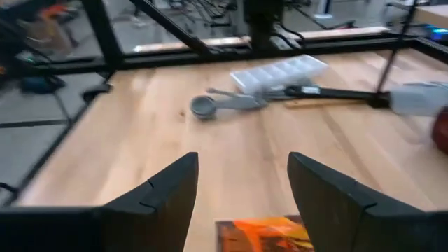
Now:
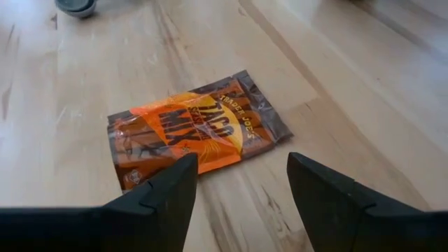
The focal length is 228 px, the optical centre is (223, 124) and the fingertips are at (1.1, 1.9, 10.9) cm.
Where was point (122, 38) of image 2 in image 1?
[231, 143]
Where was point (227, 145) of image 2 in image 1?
out of view
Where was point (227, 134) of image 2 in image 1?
out of view
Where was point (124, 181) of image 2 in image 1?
out of view
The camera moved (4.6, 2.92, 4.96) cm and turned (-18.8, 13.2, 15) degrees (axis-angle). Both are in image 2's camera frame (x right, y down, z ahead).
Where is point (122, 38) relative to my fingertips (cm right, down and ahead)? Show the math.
Same point in image 1: (231, 143)
Lens distortion: small
With the camera's turn undone = (231, 143) rotated by (18.8, -13.2, -15) degrees = (172, 72)
Shift in x = 172 - 122 = 50 px
Pixels from centre = 172 - 223 = -51 px
Depth = (focal length * move right - pixels from centre * move ahead) / shift = (228 * 4.6 - (-51) * 4.96) / 50 = (1048.8 - (-252.96)) / 50 = 1301.76 / 50 = 26.0 cm
Right of the camera ≈ -11.5 cm
Down from the camera ≈ -10.0 cm
From the fingertips = (right, down, depth) - fingertips = (-11.5, -10.0, 26.0) - (1.1, 1.9, 10.9) = (-12.6, -11.9, 15.1) cm
Between the fingers? no
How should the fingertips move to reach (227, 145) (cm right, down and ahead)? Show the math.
Same point in image 1: out of view, so can't triangulate
Estimated depth ≈ 16.6 cm
Right of the camera = (x - centre x) * depth / focal length = (227 - 223) * 16.6 / 228 = 0.3 cm
Down from the camera = (y - centre y) * depth / focal length = (145 - 124) * 16.6 / 228 = 1.5 cm
From the fingertips = (right, down, depth) - fingertips = (0.3, 1.5, 16.6) - (1.1, 1.9, 10.9) = (-0.8, -0.4, 5.7) cm
Between the fingers? no
